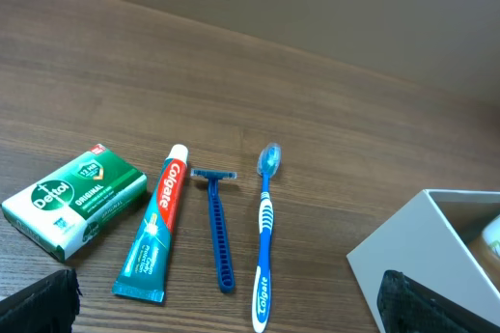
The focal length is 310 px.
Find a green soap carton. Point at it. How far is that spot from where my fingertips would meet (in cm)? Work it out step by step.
Where the fingertips would meet: at (227, 285), depth ≈ 9.5 cm
Green soap carton: at (59, 211), depth ≈ 21.3 cm
Ahead = object depth - fingertip depth = 21.3 - 9.5 = 11.8 cm
Right of the fingertips ≈ -11.6 cm
Down from the fingertips ≈ -0.8 cm
Straight-line distance = sqrt(ahead^2 + right^2 + down^2) = sqrt(11.8^2 + (-11.6)^2 + (-0.8)^2) = 16.6 cm
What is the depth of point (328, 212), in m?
0.325
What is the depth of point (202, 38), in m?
0.517
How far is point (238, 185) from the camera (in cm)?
31.6
